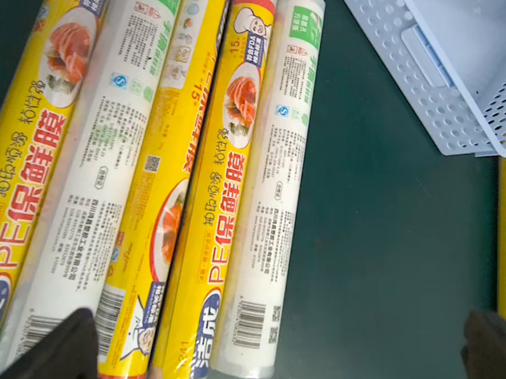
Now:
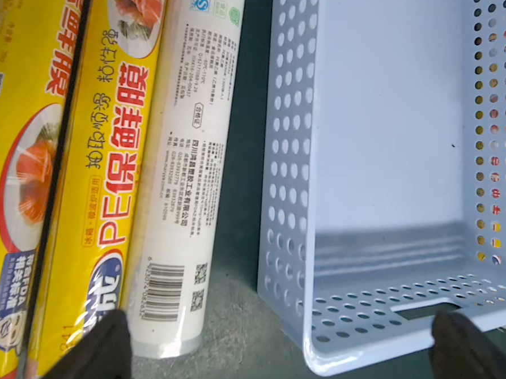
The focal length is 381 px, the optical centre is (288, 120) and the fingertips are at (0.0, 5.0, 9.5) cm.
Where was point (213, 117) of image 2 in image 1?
[288, 192]
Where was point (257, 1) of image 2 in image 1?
[319, 108]
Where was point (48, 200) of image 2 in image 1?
[174, 248]
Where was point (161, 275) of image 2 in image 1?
[249, 310]
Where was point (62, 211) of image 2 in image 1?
[185, 255]
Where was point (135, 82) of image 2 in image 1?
[237, 165]
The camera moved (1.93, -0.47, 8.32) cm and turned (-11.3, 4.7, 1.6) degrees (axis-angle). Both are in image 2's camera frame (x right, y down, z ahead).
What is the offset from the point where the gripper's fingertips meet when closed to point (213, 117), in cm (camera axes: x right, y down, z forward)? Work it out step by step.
In image 1: (288, 192)
Lens distortion: small
Without the rotation = (288, 192) rotated by (11.3, -4.7, -1.6) degrees = (258, 117)
Shift in x = 258 − 213 = 45 px
Pixels from centre = 258 − 288 = -30 px
Depth = (focal length × move right − pixels from centre × move ahead) ÷ shift = (381 × 1.93 − (-30) × 8.32) ÷ 45 = (735.33 − (-249.6)) ÷ 45 = 984.93 ÷ 45 = 21.9 cm
Right of the camera = (x − centre x) × depth ÷ focal length = (213 − 288) × 21.9 ÷ 381 = -4.3 cm
Down from the camera = (y − centre y) × depth ÷ focal length = (117 − 120) × 21.9 ÷ 381 = -0.2 cm
From the fingertips = (right, down, depth) − fingertips = (-4.3, -0.2, 21.9) − (0.0, 5.0, 9.5) = (-4.3, -5.2, 12.4) cm
Would closing now pinch that exact spot? no
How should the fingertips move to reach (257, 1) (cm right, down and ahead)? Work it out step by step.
In image 1: (319, 108)
Lens distortion: small, but non-square pixels can throw off triangulation
Estimated depth ≈ 29.0 cm
Right of the camera ≈ -2.3 cm
Down from the camera ≈ -8.5 cm
From the fingertips = (right, down, depth) − fingertips = (-2.3, -8.5, 29.0) − (0.0, 5.0, 9.5) = (-2.3, -13.5, 19.5) cm
Would closing now pinch that exact spot? no
